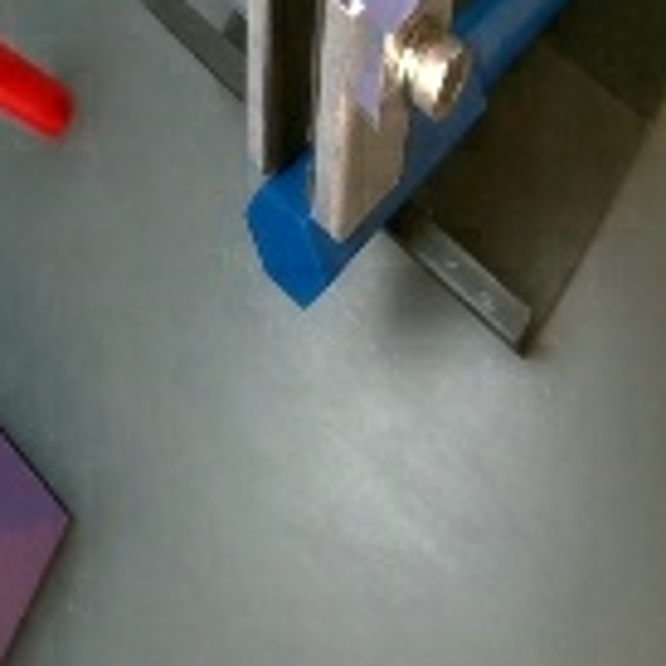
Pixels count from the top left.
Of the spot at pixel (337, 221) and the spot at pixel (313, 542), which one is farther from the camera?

spot at pixel (313, 542)

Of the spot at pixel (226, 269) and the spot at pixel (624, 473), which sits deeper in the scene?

spot at pixel (226, 269)

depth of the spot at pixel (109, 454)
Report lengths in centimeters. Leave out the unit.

25.1

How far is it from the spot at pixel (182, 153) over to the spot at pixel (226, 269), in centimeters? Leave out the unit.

3.4

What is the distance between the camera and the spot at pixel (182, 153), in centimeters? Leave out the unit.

25.1

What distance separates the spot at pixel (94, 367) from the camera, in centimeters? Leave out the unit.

25.5

